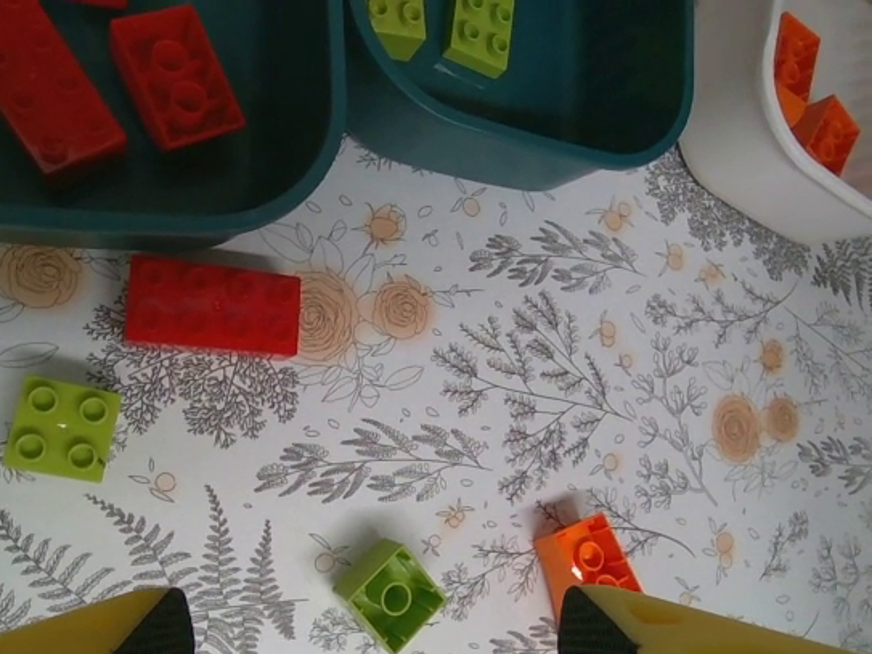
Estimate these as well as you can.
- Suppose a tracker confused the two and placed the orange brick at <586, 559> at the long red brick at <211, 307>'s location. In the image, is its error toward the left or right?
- left
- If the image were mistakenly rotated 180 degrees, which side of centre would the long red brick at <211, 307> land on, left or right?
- right
